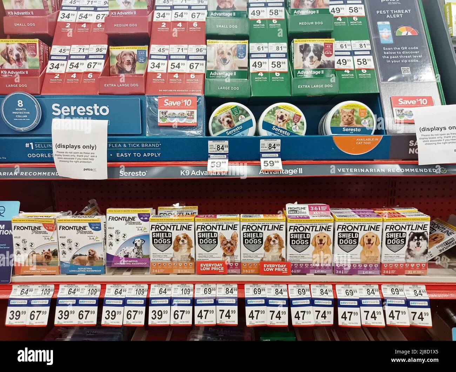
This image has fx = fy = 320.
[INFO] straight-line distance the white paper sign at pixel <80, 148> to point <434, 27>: 0.922 m
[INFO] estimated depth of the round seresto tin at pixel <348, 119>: 0.729 m
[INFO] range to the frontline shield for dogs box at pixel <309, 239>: 0.714 m
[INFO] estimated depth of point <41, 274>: 0.731 m
